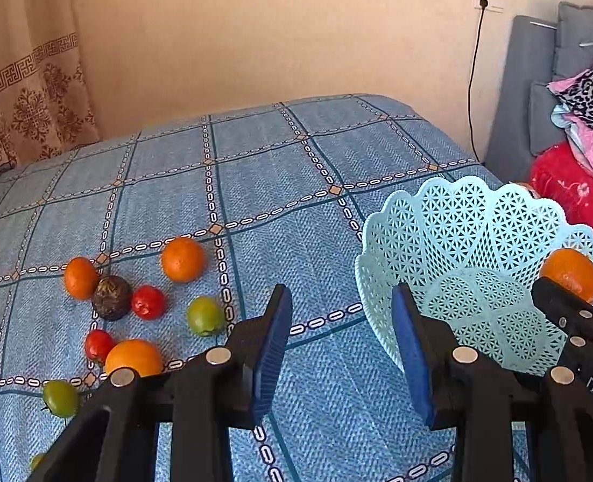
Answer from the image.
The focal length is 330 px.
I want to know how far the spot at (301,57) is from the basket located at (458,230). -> about 0.982 m
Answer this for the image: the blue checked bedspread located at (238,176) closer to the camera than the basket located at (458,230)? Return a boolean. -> false
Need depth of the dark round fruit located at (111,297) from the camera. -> about 0.242 m
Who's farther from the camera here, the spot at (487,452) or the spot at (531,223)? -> the spot at (531,223)
